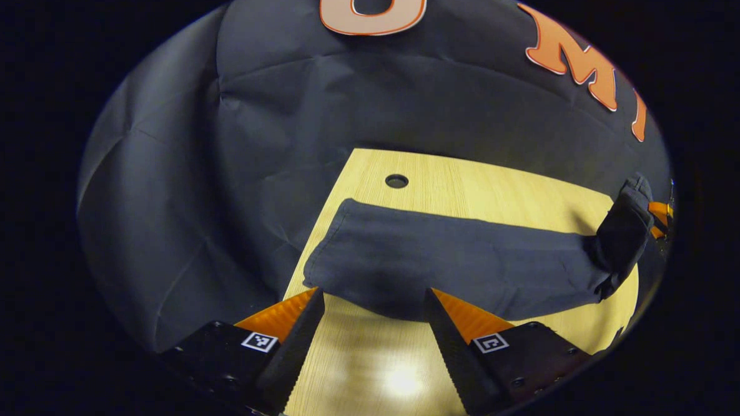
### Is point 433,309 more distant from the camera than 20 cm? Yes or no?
no

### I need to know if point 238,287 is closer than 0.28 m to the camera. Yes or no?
no

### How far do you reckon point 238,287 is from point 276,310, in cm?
67.0

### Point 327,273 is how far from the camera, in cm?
20.8

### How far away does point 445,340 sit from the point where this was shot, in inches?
3.3

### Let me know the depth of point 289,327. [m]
0.082

